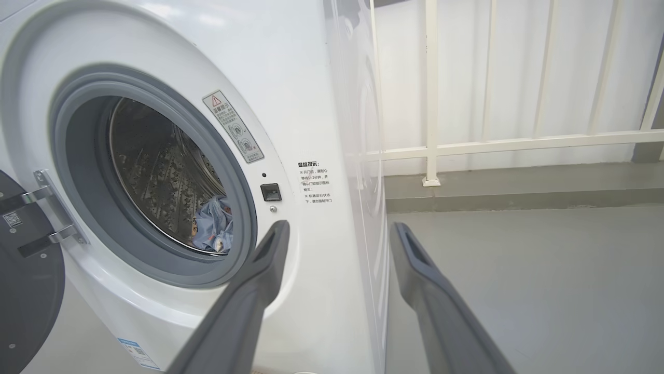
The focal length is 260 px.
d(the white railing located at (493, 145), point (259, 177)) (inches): 37.0
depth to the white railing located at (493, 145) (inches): 36.5
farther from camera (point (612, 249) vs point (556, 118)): point (556, 118)
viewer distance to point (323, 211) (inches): 10.6
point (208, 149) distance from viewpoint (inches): 11.1
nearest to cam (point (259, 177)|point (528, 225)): point (259, 177)
